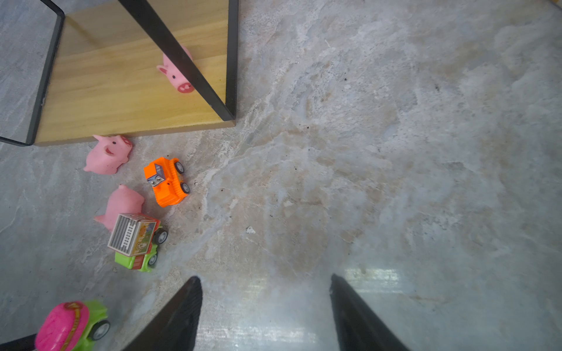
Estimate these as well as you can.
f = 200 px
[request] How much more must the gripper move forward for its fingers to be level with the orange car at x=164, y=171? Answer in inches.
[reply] About 4 in
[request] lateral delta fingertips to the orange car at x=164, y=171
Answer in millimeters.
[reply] 97 mm to the left
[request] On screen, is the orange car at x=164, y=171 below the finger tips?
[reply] No
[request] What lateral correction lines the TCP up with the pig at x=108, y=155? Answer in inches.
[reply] 7 in to the left
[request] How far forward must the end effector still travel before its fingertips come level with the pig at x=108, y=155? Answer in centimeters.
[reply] About 14 cm
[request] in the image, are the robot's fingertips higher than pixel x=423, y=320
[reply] Yes
